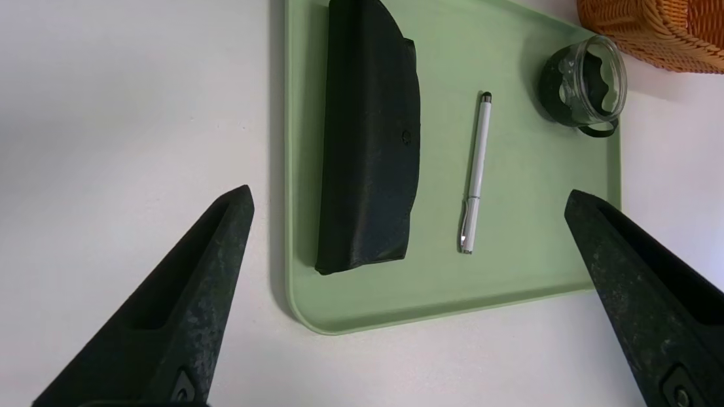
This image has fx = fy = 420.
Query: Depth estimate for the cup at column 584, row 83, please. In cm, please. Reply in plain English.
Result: The depth of the cup at column 584, row 83 is 38.7 centimeters.
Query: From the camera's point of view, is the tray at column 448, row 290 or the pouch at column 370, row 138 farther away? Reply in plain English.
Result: For the pouch at column 370, row 138 versus the tray at column 448, row 290, the deeper object is the tray.
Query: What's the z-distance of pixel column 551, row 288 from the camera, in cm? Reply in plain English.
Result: Pixel column 551, row 288 sits 40.1 centimeters from the camera.
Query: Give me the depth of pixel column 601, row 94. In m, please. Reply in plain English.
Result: The distance between the lens and pixel column 601, row 94 is 0.392 meters.
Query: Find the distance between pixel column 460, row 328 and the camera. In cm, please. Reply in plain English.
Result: The camera is separated from pixel column 460, row 328 by 34.1 centimeters.
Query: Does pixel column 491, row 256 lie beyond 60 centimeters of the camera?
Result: No
